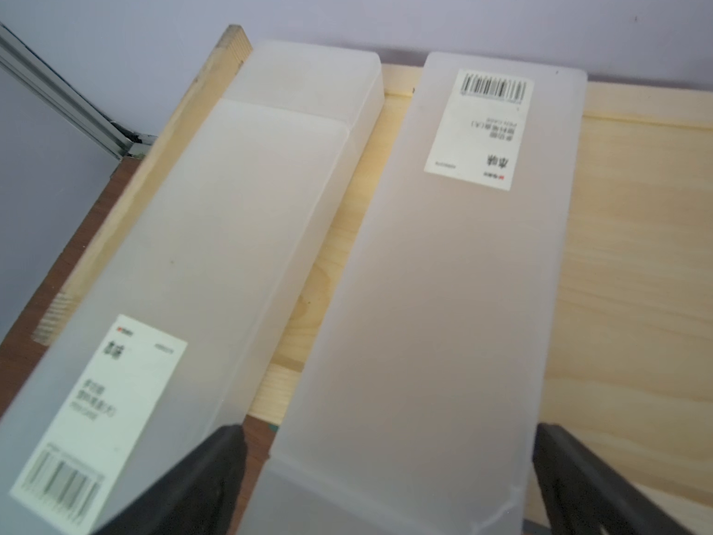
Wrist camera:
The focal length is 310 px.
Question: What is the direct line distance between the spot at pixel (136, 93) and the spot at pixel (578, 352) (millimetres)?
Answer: 520 mm

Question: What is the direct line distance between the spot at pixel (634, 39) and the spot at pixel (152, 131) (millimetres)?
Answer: 553 mm

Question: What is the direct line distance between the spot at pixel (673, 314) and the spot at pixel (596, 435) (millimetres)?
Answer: 57 mm

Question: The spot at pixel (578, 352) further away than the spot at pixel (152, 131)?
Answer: no

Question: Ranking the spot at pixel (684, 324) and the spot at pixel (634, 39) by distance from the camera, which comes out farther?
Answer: the spot at pixel (634, 39)

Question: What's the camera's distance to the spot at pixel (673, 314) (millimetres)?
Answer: 116 mm

